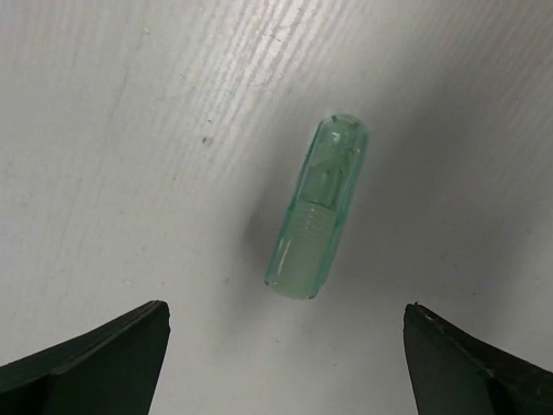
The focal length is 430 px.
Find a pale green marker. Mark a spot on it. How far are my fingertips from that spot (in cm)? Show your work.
Where the fingertips would meet: at (283, 312), depth ≈ 14.9 cm
Pale green marker: at (315, 215), depth ≈ 18.6 cm
Forward = object depth - fingertip depth = 18.6 - 14.9 = 3.7 cm
Right of the fingertips ≈ 1.2 cm
Down from the fingertips ≈ -3.8 cm
Total distance = √(forward² + right² + down²) = √(3.7² + 1.2² + (-3.8)²) = 5.4 cm
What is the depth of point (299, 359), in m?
0.238
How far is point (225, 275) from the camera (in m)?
0.219
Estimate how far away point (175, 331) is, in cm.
24.0
